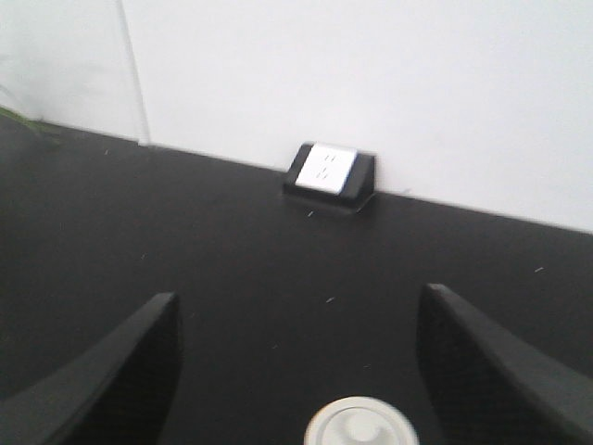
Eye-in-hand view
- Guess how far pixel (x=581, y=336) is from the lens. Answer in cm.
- ~51.3 cm.
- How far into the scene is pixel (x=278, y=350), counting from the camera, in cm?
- ~51.8 cm.
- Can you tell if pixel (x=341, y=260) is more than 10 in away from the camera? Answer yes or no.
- Yes.
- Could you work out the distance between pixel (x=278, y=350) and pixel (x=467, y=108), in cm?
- ~44.9 cm.
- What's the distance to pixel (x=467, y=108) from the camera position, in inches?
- ~27.1 in.
